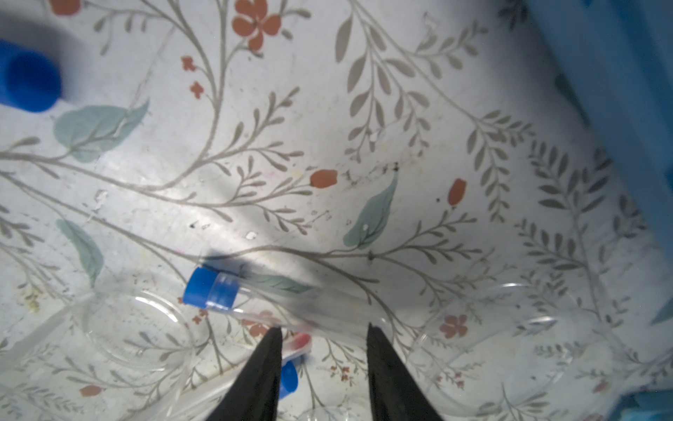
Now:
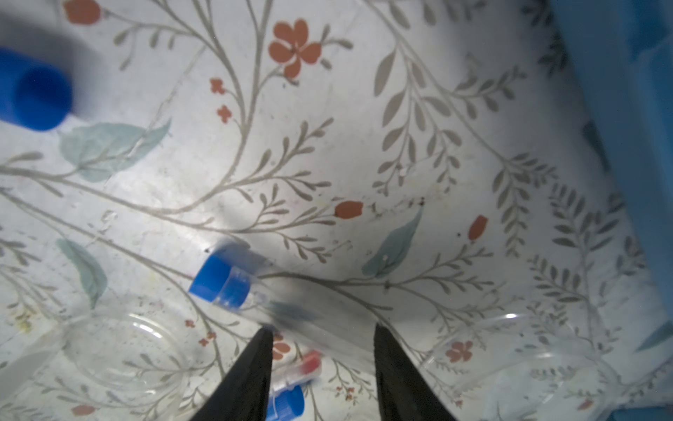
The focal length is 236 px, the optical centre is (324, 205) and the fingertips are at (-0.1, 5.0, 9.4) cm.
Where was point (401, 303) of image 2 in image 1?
[387, 275]
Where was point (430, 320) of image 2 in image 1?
[420, 292]
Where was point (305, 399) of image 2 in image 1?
[299, 378]
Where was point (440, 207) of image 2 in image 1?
[415, 172]
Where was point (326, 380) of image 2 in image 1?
[319, 359]
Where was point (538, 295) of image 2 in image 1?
[532, 262]
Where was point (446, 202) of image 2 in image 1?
[421, 166]
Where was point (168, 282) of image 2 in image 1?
[159, 259]
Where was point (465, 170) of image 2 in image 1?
[436, 132]
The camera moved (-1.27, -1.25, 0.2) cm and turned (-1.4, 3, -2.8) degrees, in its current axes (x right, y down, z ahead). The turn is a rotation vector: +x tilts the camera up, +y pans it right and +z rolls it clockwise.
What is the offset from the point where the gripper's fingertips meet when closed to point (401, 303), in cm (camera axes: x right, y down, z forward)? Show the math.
Match in image 1: (387, 275)
Lens distortion: small
With the camera's turn undone = (387, 275) rotated by (1.4, -3, 2.8) degrees = (370, 271)
Parallax in y = 271 - 303 = -32 px
Pixels from centre = 271 - 205 = 66 px
Depth = (focal length * move down - pixels from centre * move ahead) / parallax = (236 * (-1.25) - 66 * 0.2) / (-32) = (-295 - 13.2) / (-32) = -308.2 / (-32) = 9.6 cm
Right of the camera ≈ 3.1 cm
Down from the camera ≈ 3.8 cm
From the fingertips = (right, down, depth) - fingertips = (3.1, 3.8, 9.6) - (-0.1, 5.0, 9.4) = (3.2, -1.2, 0.2) cm
Between the fingers? maybe
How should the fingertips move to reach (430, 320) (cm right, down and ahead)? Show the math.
Match in image 1: (420, 292)
Lens distortion: small
With the camera's turn undone = (420, 292) rotated by (1.4, -3, 2.8) degrees = (401, 288)
Parallax in y = 288 - 320 = -32 px
Pixels from centre = 288 - 205 = 83 px
Depth = (focal length * move down - pixels from centre * move ahead) / parallax = (236 * (-1.25) - 83 * 0.2) / (-32) = (-295 - 16.6) / (-32) = -311.6 / (-32) = 9.7 cm
Right of the camera ≈ 4.4 cm
Down from the camera ≈ 4.5 cm
From the fingertips = (right, down, depth) - fingertips = (4.4, 4.5, 9.7) - (-0.1, 5.0, 9.4) = (4.5, -0.5, 0.3) cm
Between the fingers? maybe
